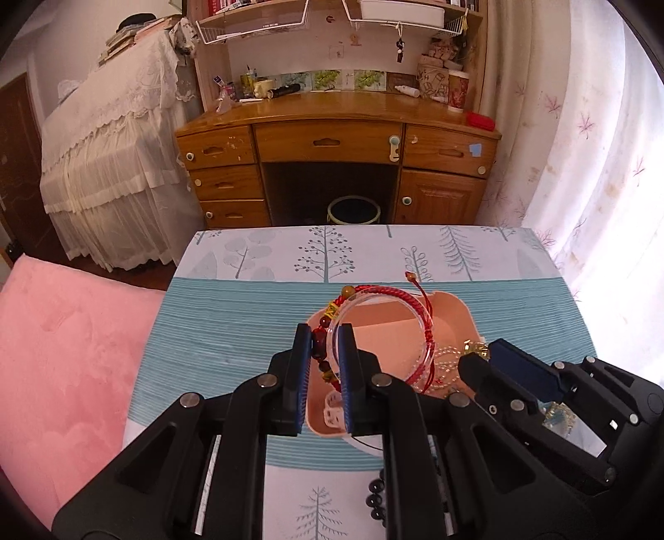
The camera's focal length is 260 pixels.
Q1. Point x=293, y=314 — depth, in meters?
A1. 0.306m, roughly.

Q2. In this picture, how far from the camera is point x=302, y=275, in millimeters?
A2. The camera is 347mm from point x=302, y=275.

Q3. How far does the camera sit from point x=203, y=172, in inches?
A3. Its depth is about 35.2in.

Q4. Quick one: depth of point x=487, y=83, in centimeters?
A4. Estimated at 64.9cm.

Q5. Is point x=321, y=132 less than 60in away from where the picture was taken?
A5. Yes.

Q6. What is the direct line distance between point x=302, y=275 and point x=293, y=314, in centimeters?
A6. It comes to 6.1cm.

